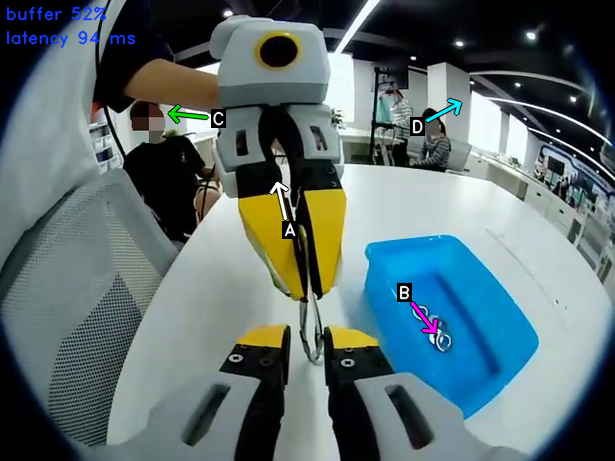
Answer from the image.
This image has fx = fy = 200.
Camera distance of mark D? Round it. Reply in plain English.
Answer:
The camera sees mark D at a depth of 257 cm.
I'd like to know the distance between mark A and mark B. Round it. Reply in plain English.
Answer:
Going straight from mark A to mark B covers 18 cm.
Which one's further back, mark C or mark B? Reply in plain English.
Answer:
Between mark B and mark C, the one that lies farther from the camera is mark C.
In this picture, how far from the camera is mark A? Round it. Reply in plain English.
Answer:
In camera coordinates, mark A has a depth of 9 cm.
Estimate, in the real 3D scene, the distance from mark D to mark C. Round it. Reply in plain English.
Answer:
Mark D and mark C sit about 622 cm from each other.
